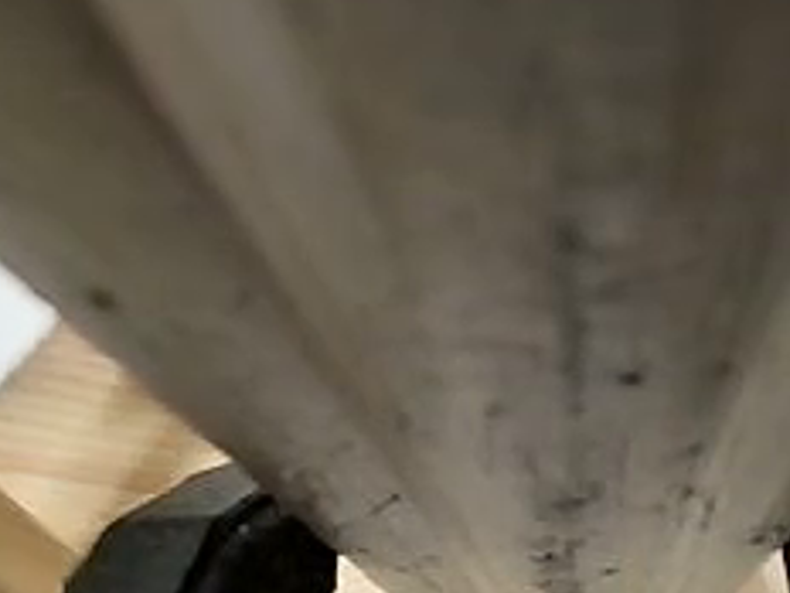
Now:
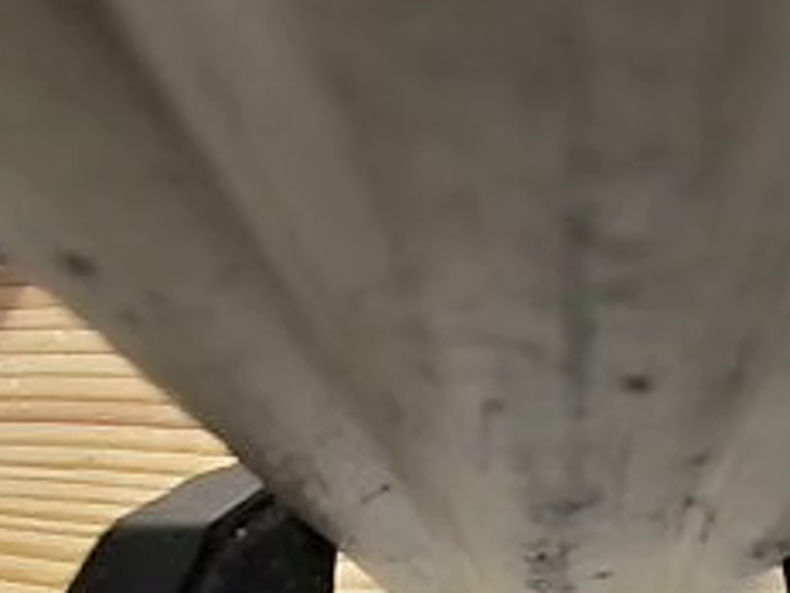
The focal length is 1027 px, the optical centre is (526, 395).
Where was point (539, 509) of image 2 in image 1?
on the gripper
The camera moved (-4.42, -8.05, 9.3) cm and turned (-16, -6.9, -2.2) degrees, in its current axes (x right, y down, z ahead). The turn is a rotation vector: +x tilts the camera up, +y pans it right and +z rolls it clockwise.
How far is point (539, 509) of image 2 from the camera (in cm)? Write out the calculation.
Match in image 1: it moves with the camera, so can't triangulate
Depth ≈ 6.9 cm
